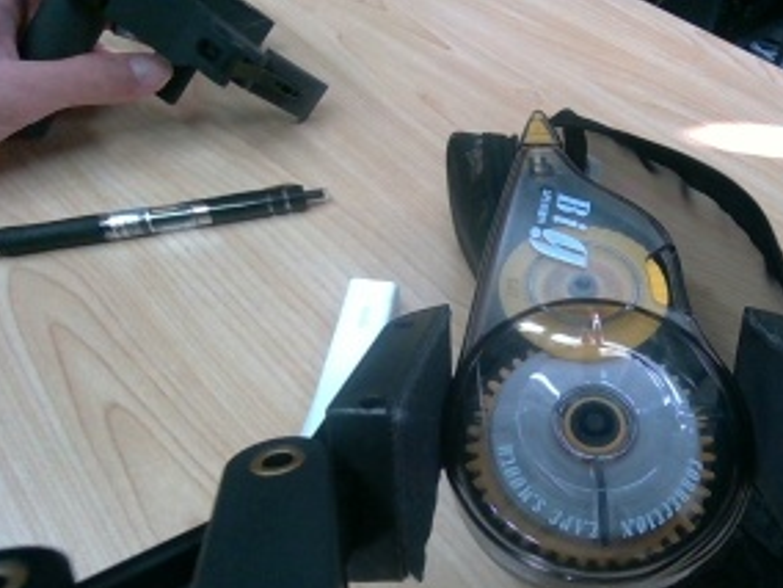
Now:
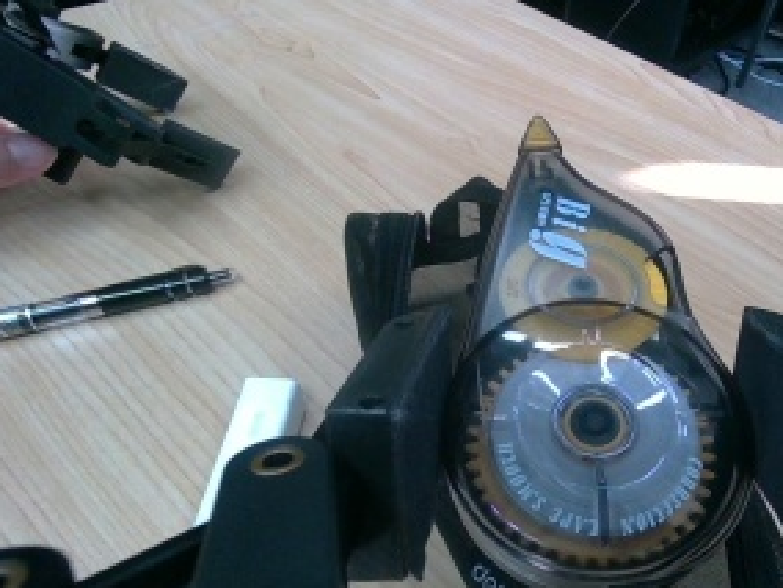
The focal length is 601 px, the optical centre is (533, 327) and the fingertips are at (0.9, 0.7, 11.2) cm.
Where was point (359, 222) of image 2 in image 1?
[461, 140]
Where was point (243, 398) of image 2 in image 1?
[351, 295]
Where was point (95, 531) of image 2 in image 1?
[219, 404]
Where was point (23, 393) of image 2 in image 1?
[145, 285]
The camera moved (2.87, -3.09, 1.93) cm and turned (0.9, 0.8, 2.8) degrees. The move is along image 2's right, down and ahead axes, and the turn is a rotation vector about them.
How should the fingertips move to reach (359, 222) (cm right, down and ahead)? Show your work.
Same point in image 1: (461, 140)
Lens distortion: small
Corrected for the turn = (461, 140) rotated by (-0.9, -0.8, -2.8) degrees = (444, 154)
Parallax in x = 444 − 359 = 85 px
Pixels from centre = 444 − 533 = -89 px
Depth = (focal length × move right − pixels from centre × move ahead) ÷ parallax = (601 × 2.87 − (-89) × 1.93) ÷ 85 = (1724.87 − (-171.77)) ÷ 85 = 1896.64 ÷ 85 = 22.3 cm
Right of the camera = (x − centre x) × depth ÷ focal length = (359 − 533) × 22.3 ÷ 601 = -6.5 cm
Down from the camera = (y − centre y) × depth ÷ focal length = (222 − 327) × 22.3 ÷ 601 = -3.9 cm
From the fingertips = (right, down, depth) − fingertips = (-6.5, -3.9, 22.3) − (0.9, 0.7, 11.2) = (-7.4, -4.6, 11.1) cm
Between the fingers? no
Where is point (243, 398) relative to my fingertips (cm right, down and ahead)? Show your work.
Same point in image 1: (351, 295)
Lens distortion: small
Corrected for the turn = (351, 295) rotated by (-0.9, -0.8, -2.8) degrees = (341, 314)
Parallax in x = 341 − 243 = 98 px
Pixels from centre = 341 − 533 = -192 px
Depth = (focal length × move right − pixels from centre × move ahead) ÷ parallax = (601 × 2.87 − (-192) × 1.93) ÷ 98 = (1724.87 − (-370.56)) ÷ 98 = 2095.43 ÷ 98 = 21.4 cm
Right of the camera = (x − centre x) × depth ÷ focal length = (243 − 533) × 21.4 ÷ 601 = -10.3 cm
Down from the camera = (y − centre y) × depth ÷ focal length = (398 − 327) × 21.4 ÷ 601 = 2.5 cm
From the fingertips = (right, down, depth) − fingertips = (-10.3, 2.5, 21.4) − (0.9, 0.7, 11.2) = (-11.2, 1.8, 10.2) cm
Between the fingers? no
